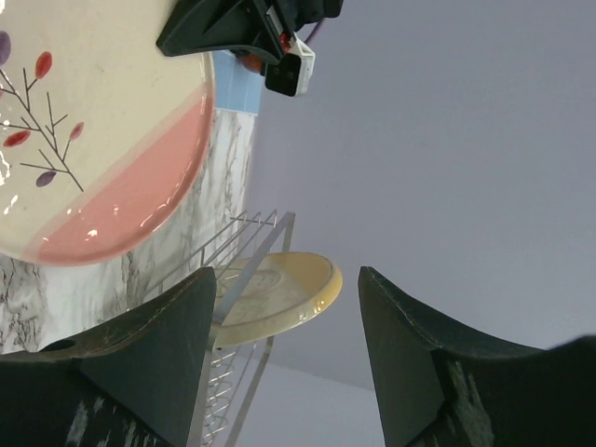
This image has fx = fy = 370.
Question: Which is the more distant of pixel x=387, y=387 and pixel x=143, y=207? Tell me briefly.
Answer: That's pixel x=143, y=207.

Question: Which is farther away in this picture, pixel x=365, y=350 or pixel x=13, y=320? Tell me briefly.
Answer: Pixel x=365, y=350 sits farther back.

Question: Estimate depth: pixel x=24, y=95. Use centimeters. Tell me briefly.
Answer: 18.8 centimetres or so.

Question: From the camera, how far is pixel x=91, y=429 (centimeters)? Tell me briefly.
Answer: I'd estimate 6.5 centimetres.

Question: distance camera pixel x=51, y=230
Use centimeters. Tell me briefly.
Answer: Estimated at 22.3 centimetres.

Question: Judging from the image, how far is pixel x=51, y=230 from pixel x=143, y=207 (centimeters)? Tell me briefly.
Answer: About 7.4 centimetres.

